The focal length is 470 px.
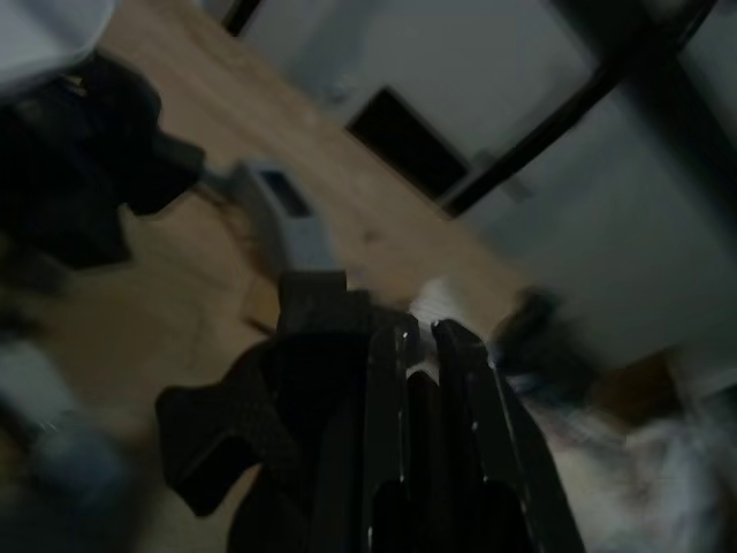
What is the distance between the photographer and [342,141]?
22.23 inches

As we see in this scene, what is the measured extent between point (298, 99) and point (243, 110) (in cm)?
11.6

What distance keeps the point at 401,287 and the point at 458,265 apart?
0.142 metres

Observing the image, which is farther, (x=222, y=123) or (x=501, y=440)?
(x=222, y=123)

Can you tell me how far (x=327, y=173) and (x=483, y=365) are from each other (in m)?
0.433

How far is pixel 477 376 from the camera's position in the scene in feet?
0.267

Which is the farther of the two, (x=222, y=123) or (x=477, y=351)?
(x=222, y=123)

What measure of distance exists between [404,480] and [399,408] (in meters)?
0.012

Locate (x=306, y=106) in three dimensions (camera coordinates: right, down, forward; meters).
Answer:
(-0.077, -0.200, 0.556)

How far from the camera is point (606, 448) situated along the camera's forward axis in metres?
0.382

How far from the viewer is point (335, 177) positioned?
1.634 feet

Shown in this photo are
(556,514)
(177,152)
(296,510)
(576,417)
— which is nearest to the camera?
(556,514)

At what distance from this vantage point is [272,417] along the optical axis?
0.322 ft

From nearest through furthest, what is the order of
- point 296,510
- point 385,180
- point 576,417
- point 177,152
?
1. point 296,510
2. point 177,152
3. point 576,417
4. point 385,180

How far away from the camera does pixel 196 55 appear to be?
46.8 centimetres

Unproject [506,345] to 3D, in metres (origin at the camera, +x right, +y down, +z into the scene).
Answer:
(0.120, 0.062, 0.420)

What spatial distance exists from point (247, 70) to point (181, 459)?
19.93 inches

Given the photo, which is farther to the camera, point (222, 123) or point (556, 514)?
point (222, 123)

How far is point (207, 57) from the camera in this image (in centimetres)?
48.2

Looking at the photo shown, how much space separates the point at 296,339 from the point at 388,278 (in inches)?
12.87

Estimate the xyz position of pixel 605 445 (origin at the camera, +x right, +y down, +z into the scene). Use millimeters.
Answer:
(193, 140, 386)

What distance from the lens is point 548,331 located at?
0.415m

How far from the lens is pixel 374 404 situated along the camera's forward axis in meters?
0.075
